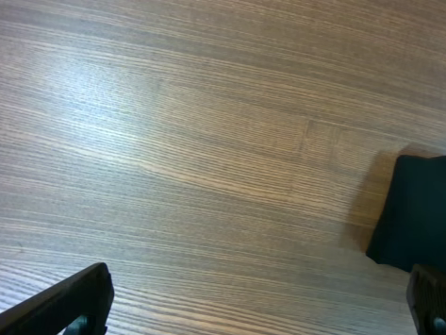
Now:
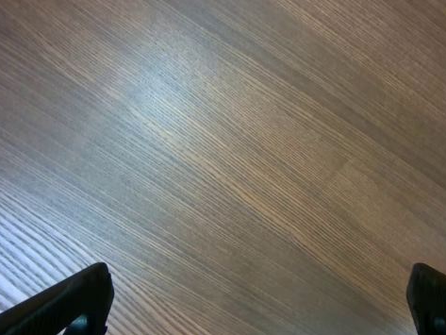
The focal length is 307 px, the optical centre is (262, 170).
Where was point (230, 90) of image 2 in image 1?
[25, 62]
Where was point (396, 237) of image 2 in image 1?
[240, 130]
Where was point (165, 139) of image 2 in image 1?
out of view
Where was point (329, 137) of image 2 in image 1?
[137, 66]
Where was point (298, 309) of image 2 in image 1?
[178, 231]
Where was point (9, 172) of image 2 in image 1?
out of view
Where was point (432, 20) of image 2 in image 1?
out of view
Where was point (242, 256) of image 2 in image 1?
[105, 204]
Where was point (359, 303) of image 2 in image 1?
[232, 203]
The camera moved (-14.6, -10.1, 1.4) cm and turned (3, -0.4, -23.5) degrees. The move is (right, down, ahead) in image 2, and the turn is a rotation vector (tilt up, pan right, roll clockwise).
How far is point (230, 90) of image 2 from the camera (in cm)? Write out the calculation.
Same point in image 1: (25, 62)
Lens distortion: small
Without the rotation = (25, 62) rotated by (-3, 0.4, 23.5) degrees = (92, -2)
Shift in x = 92 - 230 = -138 px
Pixels from centre = 92 - 262 = -170 px
Depth = (focal length * move right - pixels from centre * move ahead) / shift = (307 * (-14.6) - (-170) * 1.4) / (-138) = (-4482.2 - (-238)) / (-138) = -4244.2 / (-138) = 30.8 cm
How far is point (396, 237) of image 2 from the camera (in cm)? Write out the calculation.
Same point in image 1: (240, 130)
Lens distortion: small
Without the rotation = (240, 130) rotated by (-3, 0.4, 23.5) degrees = (257, 141)
Shift in x = 257 - 396 = -139 px
Pixels from centre = 257 - 262 = -5 px
Depth = (focal length * move right - pixels from centre * move ahead) / shift = (307 * (-14.6) - (-5) * 1.4) / (-139) = (-4482.2 - (-7)) / (-139) = -4475.2 / (-139) = 32.2 cm
